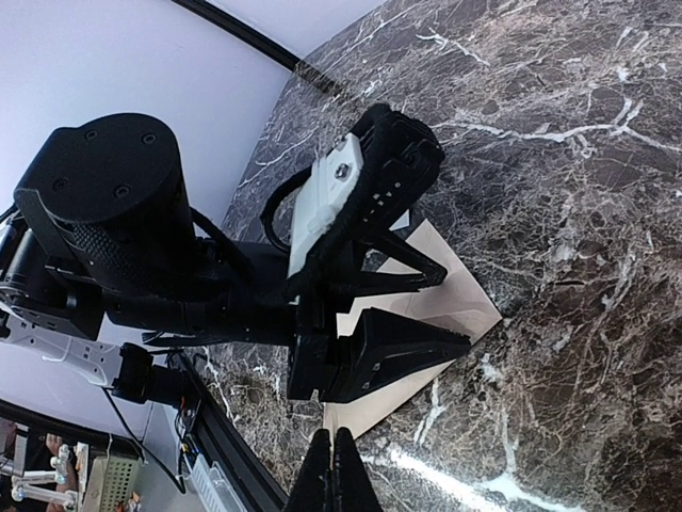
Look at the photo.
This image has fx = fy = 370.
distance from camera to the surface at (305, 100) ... 62.8 centimetres
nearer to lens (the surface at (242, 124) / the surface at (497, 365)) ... The surface at (497, 365)
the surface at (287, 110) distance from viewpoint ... 69.8 centimetres
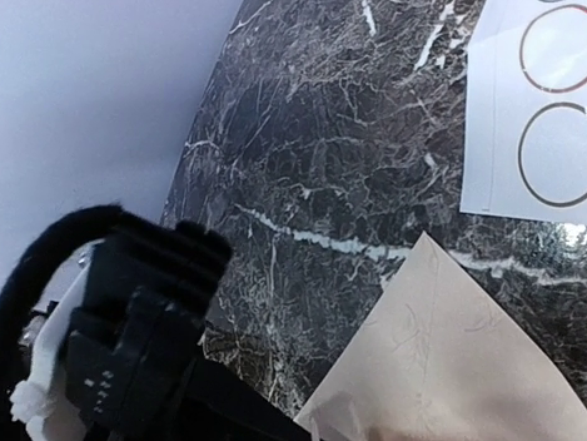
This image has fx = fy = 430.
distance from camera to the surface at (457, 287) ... 14.1 centimetres
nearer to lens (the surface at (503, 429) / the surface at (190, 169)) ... The surface at (503, 429)
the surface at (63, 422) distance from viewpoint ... 10.2 centimetres
